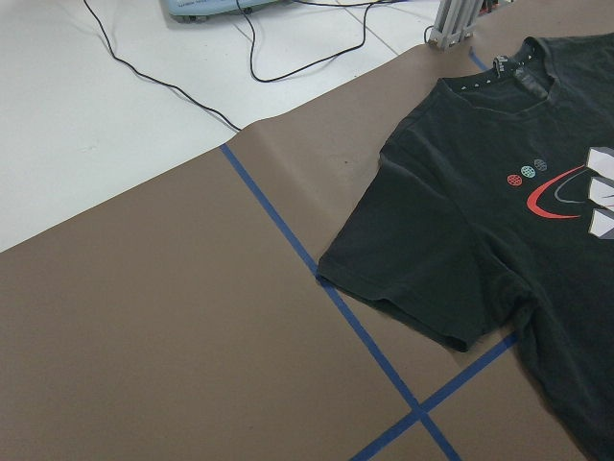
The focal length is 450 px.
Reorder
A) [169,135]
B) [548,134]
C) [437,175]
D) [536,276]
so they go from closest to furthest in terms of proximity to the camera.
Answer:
[536,276] → [437,175] → [548,134] → [169,135]

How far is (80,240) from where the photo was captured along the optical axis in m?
0.524

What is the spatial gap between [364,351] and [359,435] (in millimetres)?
81

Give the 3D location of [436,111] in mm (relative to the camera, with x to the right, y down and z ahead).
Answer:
(178, -167, 614)

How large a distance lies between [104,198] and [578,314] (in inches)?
25.38

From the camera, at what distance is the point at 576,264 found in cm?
50.6

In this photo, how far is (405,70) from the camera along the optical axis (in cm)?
66.1

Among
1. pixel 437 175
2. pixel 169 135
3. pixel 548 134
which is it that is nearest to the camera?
pixel 437 175

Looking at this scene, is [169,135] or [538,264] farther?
[169,135]

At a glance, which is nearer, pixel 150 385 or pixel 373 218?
pixel 150 385

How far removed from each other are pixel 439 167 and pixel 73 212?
0.525m

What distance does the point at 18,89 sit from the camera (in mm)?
784

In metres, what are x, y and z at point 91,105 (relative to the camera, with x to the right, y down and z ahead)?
(-0.372, -0.220, 0.768)

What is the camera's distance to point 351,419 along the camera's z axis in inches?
16.97

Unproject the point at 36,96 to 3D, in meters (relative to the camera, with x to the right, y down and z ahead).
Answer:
(-0.473, -0.238, 0.776)

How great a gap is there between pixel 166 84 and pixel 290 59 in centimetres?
22.9

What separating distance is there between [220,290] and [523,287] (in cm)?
32.4

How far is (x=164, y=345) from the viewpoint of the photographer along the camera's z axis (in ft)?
1.528

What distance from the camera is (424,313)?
47.8 cm

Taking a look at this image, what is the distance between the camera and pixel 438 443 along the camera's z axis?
0.421m

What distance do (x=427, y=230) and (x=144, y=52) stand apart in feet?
2.096

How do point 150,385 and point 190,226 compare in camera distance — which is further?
point 190,226

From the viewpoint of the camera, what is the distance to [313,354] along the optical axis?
0.461 m
